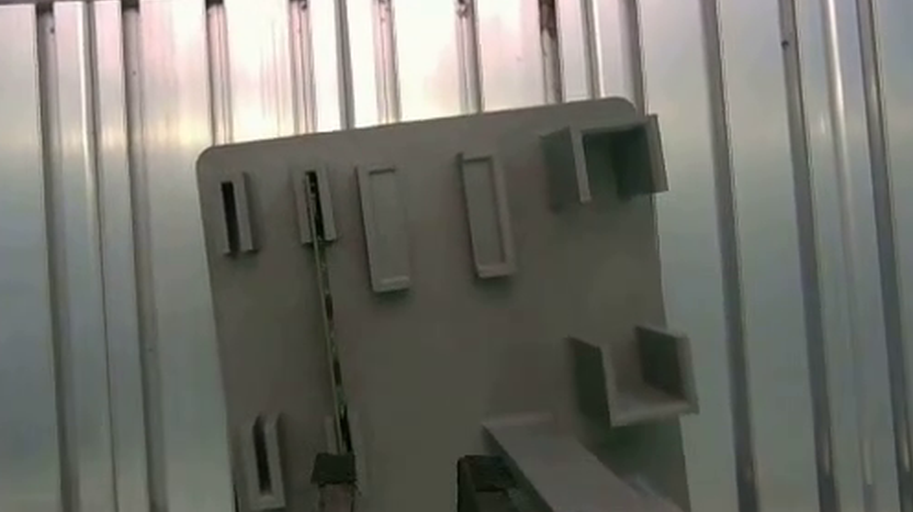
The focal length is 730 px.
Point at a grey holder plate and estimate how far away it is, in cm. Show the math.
Position in the image: (495, 265)
Edges: (225, 383), (664, 329)
Span in the image = sqrt((664 - 225)^2 + (383 - 329)^2) = 442 px
Physical span ≈ 19.9 cm
Distance = focal length * physical span / span in the image = 730 * 19.9 / 442 = 32.9 cm
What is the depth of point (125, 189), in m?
0.339
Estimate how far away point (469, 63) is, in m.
0.350
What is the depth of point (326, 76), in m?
0.344
